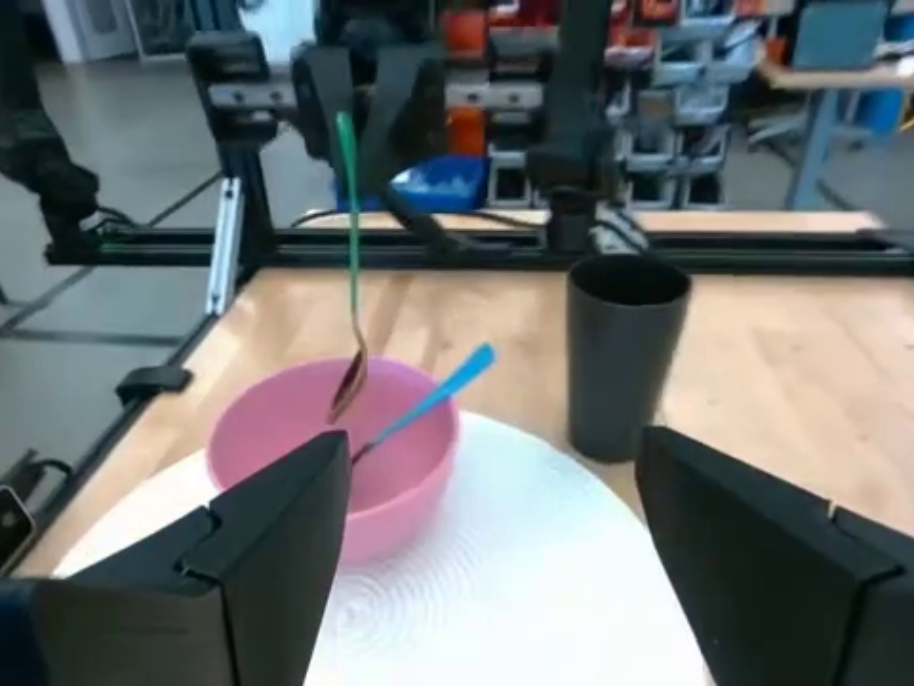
How much farther forward along the gripper's axis is the pink bowl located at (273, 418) than the fingertips?
[A] 266 millimetres
[B] 183 millimetres
Answer: A
How much farther forward along the gripper's axis is the blue-handled utensil located at (438, 399) than the fingertips?
[A] 245 millimetres
[B] 131 millimetres
Answer: A
How should I move, left or right, to get my gripper in line with the pink bowl?
[A] left
[B] right
Answer: A
Where does the blue-handled utensil located at (438, 399) sit laterally compared with the fingertips? No need to be exact.
Answer: Left by 5 millimetres
